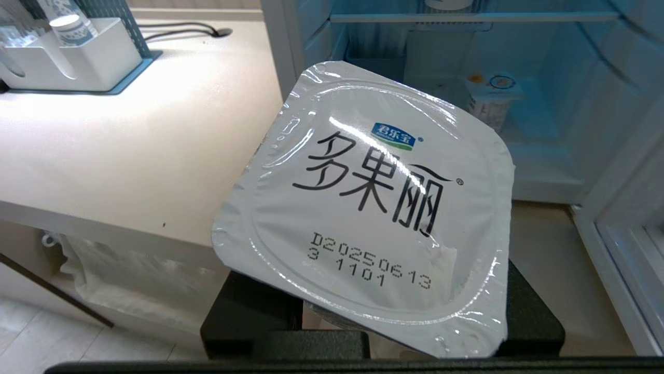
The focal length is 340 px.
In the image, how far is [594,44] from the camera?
1.245ft

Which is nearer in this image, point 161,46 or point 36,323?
point 161,46

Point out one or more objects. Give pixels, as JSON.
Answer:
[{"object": "sealed cup", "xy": [370, 197]}]

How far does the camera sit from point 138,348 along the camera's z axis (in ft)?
4.045

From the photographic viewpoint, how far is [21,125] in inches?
26.42

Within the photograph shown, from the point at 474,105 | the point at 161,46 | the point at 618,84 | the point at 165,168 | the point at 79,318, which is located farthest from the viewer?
the point at 79,318

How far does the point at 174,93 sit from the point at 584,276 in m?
0.755

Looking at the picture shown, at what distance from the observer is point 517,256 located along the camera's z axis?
391mm

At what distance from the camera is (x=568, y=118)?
0.425m

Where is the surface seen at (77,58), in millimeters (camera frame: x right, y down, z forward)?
(-513, -260, 673)

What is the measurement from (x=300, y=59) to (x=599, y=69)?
13.01 inches

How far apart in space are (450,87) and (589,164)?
0.222 meters

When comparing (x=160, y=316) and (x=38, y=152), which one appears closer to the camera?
(x=38, y=152)

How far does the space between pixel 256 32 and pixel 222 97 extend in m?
0.298

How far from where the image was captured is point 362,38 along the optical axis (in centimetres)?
46.0

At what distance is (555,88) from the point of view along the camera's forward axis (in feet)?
1.502

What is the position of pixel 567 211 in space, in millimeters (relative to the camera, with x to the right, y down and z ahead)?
(297, 28, 423)

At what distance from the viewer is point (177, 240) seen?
45.2cm
